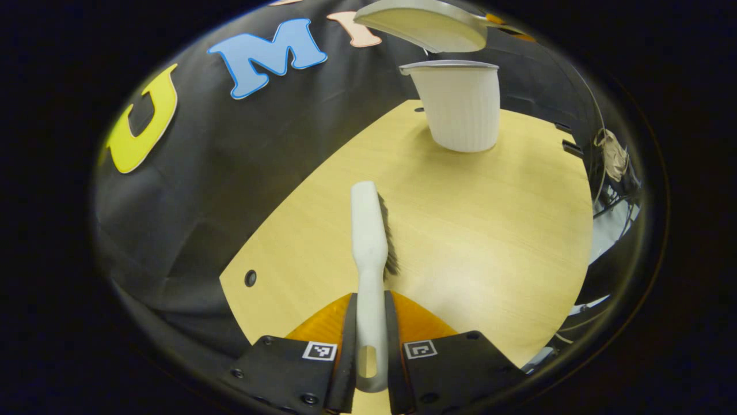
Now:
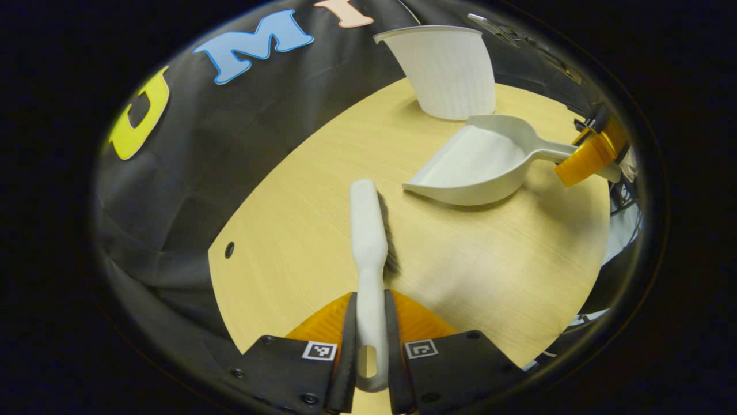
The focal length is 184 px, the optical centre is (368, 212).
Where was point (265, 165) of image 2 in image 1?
[280, 191]
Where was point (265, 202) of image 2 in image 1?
[290, 230]
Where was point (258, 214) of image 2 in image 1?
[284, 243]
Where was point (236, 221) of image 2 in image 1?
[250, 247]
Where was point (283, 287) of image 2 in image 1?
hidden
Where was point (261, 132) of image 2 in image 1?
[277, 156]
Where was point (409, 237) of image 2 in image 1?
[458, 252]
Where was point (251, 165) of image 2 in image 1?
[266, 191]
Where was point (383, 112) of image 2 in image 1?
[397, 140]
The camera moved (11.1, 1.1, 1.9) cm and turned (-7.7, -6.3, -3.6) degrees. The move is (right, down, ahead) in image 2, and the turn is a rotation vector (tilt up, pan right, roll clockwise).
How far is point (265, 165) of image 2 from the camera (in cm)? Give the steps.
Match in image 1: (280, 191)
Lens distortion: too large to triangulate
Depth by eye ~ 45.1 cm
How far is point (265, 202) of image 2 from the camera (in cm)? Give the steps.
Match in image 1: (290, 230)
Lens distortion: too large to triangulate
Depth by eye ~ 38.6 cm
